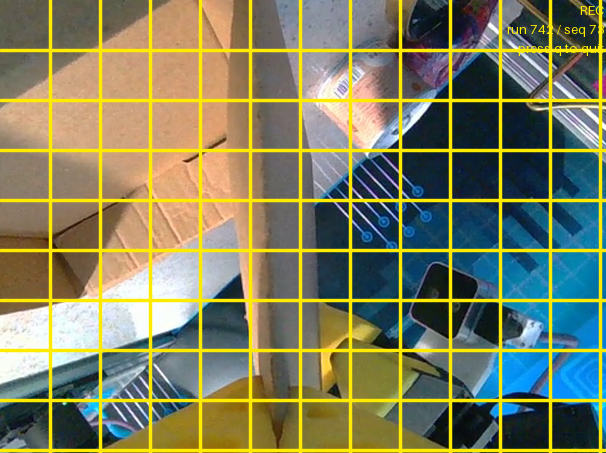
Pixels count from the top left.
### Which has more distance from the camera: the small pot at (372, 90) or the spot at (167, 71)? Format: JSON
{"result": "small pot at (372, 90)"}

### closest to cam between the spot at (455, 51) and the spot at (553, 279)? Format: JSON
{"result": "spot at (455, 51)"}

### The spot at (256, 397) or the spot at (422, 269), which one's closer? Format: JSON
{"result": "spot at (256, 397)"}

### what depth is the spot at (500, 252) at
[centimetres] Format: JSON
{"result_cm": 77.9}

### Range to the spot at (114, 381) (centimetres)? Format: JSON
{"result_cm": 73.6}

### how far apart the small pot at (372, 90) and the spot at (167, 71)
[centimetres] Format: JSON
{"result_cm": 21.4}

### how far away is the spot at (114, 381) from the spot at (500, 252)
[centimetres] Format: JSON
{"result_cm": 64.1}

